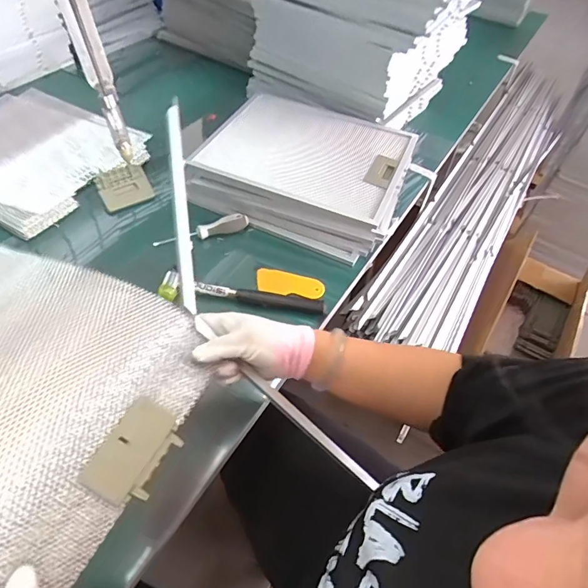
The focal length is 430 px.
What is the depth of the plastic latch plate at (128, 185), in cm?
77.1
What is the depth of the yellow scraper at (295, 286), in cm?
68.0
